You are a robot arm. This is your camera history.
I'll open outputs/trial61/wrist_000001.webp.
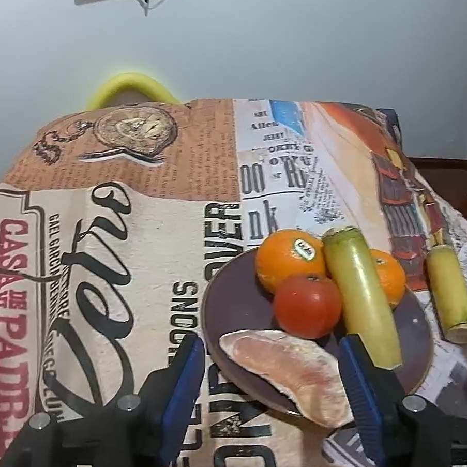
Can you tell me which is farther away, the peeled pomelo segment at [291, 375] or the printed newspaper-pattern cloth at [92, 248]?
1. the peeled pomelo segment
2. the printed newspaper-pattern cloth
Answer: 2
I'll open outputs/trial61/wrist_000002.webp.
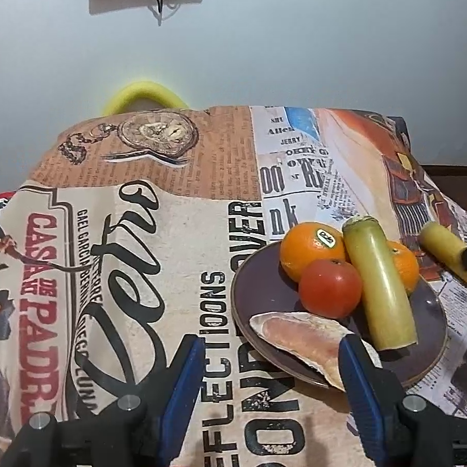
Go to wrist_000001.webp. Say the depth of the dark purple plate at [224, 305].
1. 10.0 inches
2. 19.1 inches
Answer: 1
